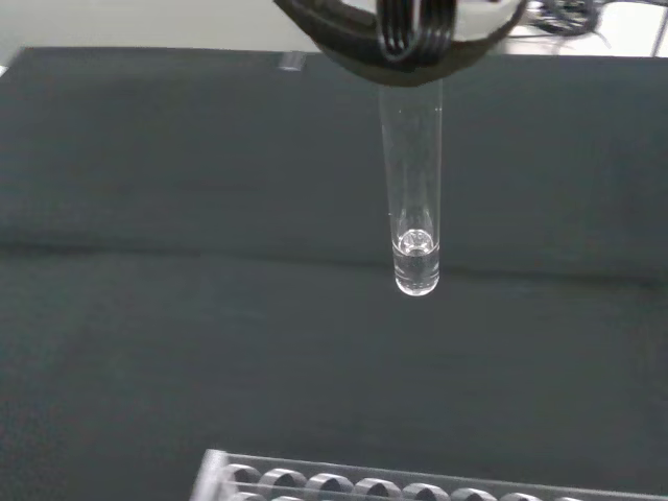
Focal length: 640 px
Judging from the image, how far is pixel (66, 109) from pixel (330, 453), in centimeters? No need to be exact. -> 50 centimeters
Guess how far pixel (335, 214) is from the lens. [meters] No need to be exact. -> 0.57 meters
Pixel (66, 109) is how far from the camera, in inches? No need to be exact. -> 28 inches
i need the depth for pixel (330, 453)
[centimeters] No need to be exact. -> 41 centimeters
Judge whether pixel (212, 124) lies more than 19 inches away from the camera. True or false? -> true
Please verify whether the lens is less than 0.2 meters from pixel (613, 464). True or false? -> false
